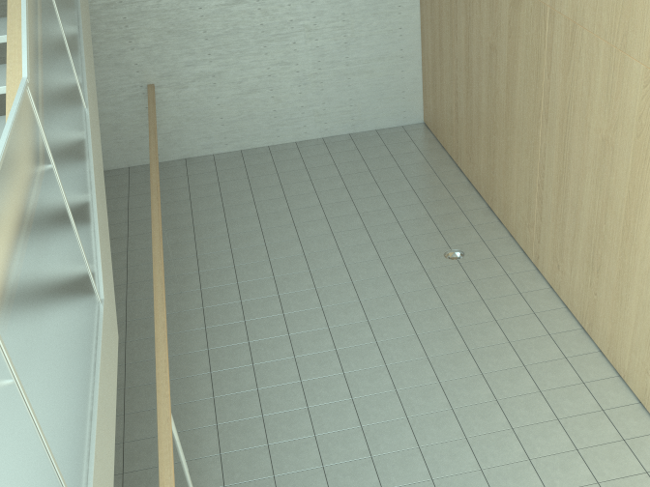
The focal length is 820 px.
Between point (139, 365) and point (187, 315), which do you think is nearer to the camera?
point (139, 365)

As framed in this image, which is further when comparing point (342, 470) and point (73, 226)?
point (342, 470)

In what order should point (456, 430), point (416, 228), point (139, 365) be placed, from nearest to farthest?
1. point (456, 430)
2. point (139, 365)
3. point (416, 228)

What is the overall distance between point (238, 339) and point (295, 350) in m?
0.51

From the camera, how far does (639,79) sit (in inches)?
198

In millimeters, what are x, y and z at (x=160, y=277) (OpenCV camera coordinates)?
(-1130, 248, 5831)

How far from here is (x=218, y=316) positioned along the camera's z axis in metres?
6.96

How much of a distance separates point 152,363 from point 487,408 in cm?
263

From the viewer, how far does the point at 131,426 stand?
18.9 feet

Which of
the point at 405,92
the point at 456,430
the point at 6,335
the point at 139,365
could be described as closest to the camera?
the point at 6,335

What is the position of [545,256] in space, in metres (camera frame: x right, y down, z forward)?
(1.82, 0.10, 6.88)

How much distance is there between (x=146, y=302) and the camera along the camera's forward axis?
23.9ft

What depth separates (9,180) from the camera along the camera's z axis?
113 inches

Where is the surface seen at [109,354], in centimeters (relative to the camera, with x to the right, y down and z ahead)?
(-98, 51, 382)

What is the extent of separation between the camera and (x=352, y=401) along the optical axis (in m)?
5.75

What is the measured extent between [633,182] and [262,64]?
5499 mm

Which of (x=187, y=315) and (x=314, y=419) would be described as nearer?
(x=314, y=419)

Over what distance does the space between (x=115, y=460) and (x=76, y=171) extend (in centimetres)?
215

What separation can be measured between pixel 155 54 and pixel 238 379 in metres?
4.69

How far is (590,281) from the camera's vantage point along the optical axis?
6.02m

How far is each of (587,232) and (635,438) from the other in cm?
159

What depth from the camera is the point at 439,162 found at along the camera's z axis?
932cm

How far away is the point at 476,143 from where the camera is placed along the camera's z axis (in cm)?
840
